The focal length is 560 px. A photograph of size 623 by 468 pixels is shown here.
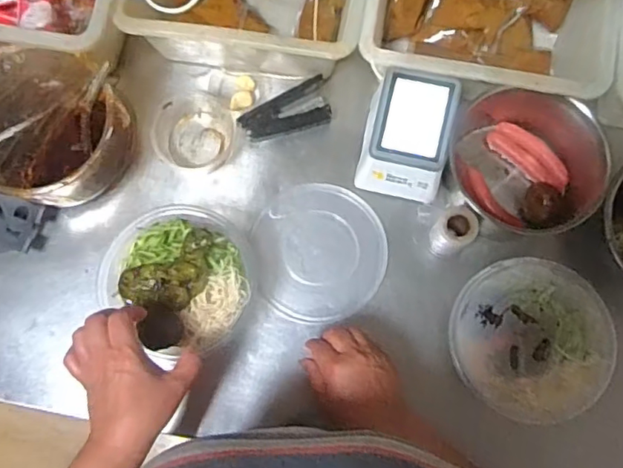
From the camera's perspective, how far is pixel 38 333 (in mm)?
674

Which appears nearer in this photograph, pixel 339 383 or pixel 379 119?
pixel 339 383

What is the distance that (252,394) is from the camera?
0.653 metres

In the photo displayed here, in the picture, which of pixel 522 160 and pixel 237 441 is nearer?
pixel 237 441

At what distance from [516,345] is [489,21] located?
395 millimetres

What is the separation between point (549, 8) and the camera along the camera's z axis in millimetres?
723

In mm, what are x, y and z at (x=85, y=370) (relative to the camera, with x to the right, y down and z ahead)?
(-205, 123, 507)

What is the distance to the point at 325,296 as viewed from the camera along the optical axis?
2.237 ft

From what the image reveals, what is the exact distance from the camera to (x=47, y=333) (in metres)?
0.676

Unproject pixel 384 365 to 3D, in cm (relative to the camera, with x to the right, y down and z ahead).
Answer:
(7.1, 12.8, 54.5)

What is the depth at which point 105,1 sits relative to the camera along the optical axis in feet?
2.035

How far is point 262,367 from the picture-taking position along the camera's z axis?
0.660m

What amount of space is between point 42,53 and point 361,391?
20.17 inches

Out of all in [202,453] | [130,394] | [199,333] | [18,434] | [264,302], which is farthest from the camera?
[18,434]

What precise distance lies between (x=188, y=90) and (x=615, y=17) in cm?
51.7

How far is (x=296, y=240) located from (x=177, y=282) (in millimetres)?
165

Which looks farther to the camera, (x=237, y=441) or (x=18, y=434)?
(x=18, y=434)

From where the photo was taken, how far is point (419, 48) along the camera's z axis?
2.467 ft

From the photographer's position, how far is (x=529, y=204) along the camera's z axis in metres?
0.675

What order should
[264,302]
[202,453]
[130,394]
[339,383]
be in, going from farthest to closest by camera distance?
[264,302] > [339,383] > [130,394] > [202,453]

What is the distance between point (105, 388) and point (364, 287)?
31.8cm

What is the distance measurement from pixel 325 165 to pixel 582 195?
316 mm

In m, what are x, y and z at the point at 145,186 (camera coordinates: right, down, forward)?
(-0.212, -0.060, 0.714)
